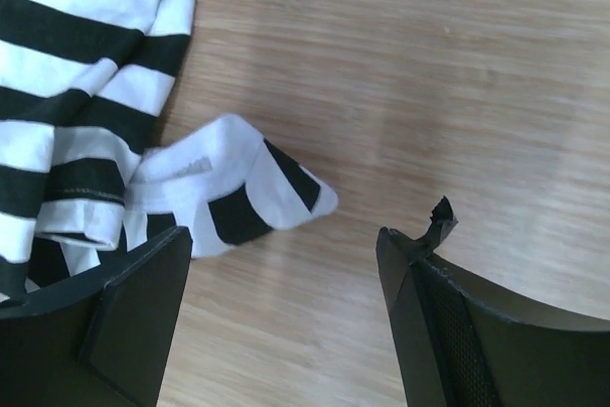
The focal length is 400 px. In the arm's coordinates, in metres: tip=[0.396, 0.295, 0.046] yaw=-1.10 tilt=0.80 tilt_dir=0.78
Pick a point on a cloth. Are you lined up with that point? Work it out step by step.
Cloth: at (79, 33)
Going straight down, the gripper lands at: (294, 228)
Offset right in the picture ≈ -0.088 m
Offset up in the picture ≈ 0.080 m
Picture right, in the arm's axes = (cos(yaw), sin(yaw)) = (cos(-1.10), sin(-1.10)) = (0.454, -0.891)
Picture up, in the arm's axes = (-sin(yaw), cos(yaw)) = (0.891, 0.454)
Move = offset right × picture right + offset up × picture up = -0.088 × (0.454, -0.891) + 0.080 × (0.891, 0.454) = (0.031, 0.115) m
New position = tip + move = (0.396, 0.295) + (0.031, 0.115) = (0.427, 0.410) m
Distance to move = √(0.031² + 0.115²) = 0.119 m
Lined up (within 0.02 m)? 0.119 ≥ 0.02, so no
